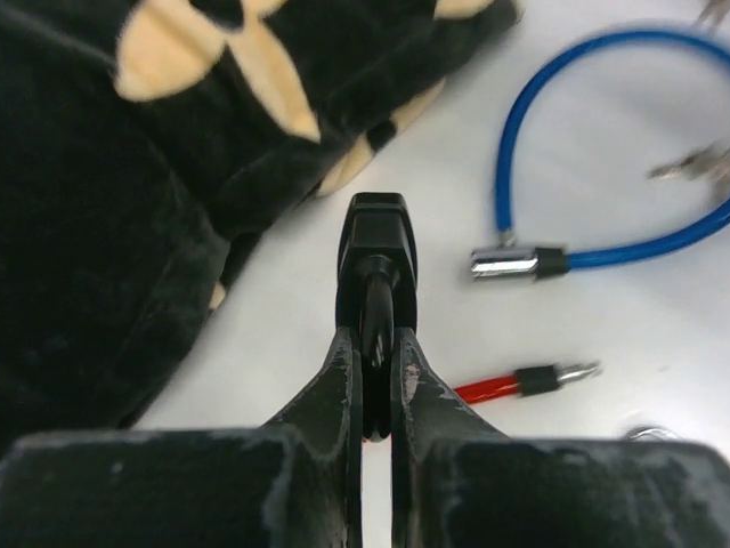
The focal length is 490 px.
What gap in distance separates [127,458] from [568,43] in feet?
1.44

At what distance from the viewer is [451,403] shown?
0.09 metres

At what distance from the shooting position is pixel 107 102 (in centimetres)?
25.8

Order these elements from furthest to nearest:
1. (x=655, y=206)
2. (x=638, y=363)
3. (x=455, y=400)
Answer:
1. (x=655, y=206)
2. (x=638, y=363)
3. (x=455, y=400)

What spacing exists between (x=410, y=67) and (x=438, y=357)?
196 mm

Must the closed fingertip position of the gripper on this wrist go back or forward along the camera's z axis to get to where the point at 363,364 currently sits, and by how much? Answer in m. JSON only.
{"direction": "back", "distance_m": 0.038}

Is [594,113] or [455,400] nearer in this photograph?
[455,400]

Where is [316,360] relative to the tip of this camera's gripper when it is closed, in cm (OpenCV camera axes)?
(-3.8, 4.0, 18.9)

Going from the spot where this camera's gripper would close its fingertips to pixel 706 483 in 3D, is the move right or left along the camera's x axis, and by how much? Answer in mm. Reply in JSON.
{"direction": "right", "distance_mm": 18}

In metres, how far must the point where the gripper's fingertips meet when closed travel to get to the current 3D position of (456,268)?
0.20

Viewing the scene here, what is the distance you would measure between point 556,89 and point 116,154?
1.009 ft

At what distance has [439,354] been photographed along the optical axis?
1.045ft

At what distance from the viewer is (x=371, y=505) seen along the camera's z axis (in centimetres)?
7.8

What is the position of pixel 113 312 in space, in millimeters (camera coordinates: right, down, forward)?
(-142, 22, 285)

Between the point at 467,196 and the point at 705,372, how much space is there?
186 millimetres

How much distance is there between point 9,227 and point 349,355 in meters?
0.22

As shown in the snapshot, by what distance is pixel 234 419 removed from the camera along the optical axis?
337mm

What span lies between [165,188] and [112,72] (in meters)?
0.07

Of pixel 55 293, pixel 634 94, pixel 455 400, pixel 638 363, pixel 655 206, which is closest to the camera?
pixel 455 400

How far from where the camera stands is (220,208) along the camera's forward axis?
0.32 m

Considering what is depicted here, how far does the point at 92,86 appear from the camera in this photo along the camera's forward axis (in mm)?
253

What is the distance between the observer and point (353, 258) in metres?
0.15

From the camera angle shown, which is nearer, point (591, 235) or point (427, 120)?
point (591, 235)

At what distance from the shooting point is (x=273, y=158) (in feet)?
1.03

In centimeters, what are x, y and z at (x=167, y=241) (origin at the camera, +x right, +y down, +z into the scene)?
(-11.8, -1.9, 29.9)

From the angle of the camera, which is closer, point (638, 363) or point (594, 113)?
point (638, 363)

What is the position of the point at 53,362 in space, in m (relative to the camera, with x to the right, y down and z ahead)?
(-0.167, 0.047, 0.270)
